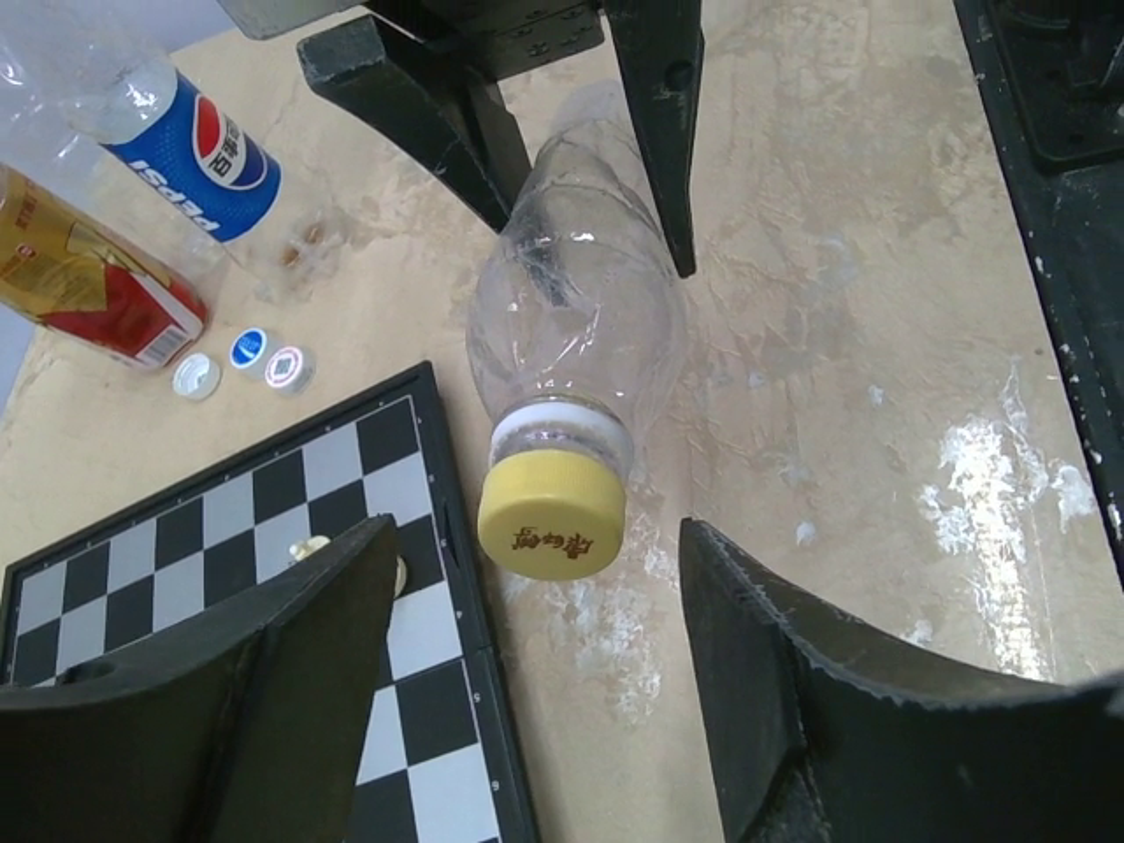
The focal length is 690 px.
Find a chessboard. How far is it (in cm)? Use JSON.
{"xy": [443, 780], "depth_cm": 28.4}
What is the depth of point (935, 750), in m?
0.05
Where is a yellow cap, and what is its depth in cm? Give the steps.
Location: (552, 504)
Edge pixels: (480, 514), (624, 514)
Size in pixels = 624 − 480 = 144 px
Physical size ≈ 2.8 cm
Depth = focal length × physical size ÷ size in pixels = 690 × 2.8 ÷ 144 = 13.4 cm
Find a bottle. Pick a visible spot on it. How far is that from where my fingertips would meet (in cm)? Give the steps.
Where the fingertips would meet: at (535, 540), depth ≈ 14.8 cm
Bottle: at (575, 343), depth ≈ 15.2 cm
Forward = object depth − fingertip depth = 15.2 − 14.8 = 0.4 cm
Right of the fingertips ≈ 0.9 cm
Down from the fingertips ≈ -4.3 cm
Total distance = √(forward² + right² + down²) = √(0.4² + 0.9² + (-4.3)²) = 4.4 cm
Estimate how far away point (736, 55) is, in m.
0.41
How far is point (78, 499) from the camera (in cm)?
46.4
